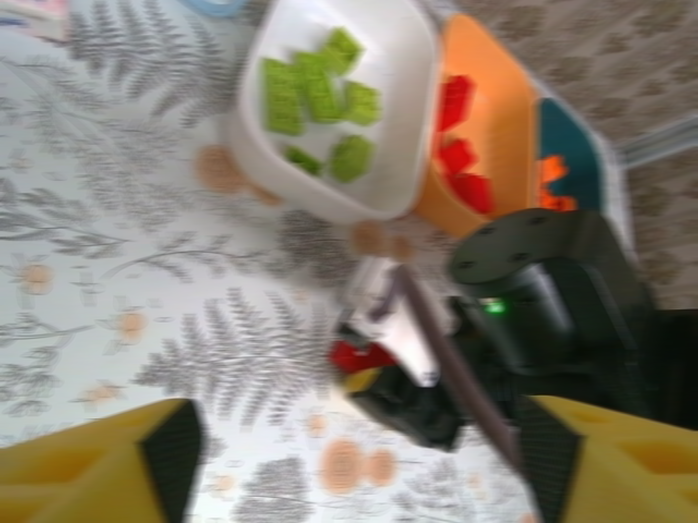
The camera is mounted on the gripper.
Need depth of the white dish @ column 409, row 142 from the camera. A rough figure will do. 39 centimeters.
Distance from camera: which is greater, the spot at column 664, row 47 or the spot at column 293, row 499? The spot at column 664, row 47.
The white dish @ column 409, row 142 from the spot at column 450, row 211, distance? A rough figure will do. 8 centimeters.
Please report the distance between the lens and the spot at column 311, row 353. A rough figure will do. 34 centimeters.
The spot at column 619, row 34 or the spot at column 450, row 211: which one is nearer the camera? The spot at column 450, row 211.
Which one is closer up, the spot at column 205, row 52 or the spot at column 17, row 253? The spot at column 17, row 253.
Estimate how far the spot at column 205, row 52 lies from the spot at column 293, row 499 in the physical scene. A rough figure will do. 35 centimeters.
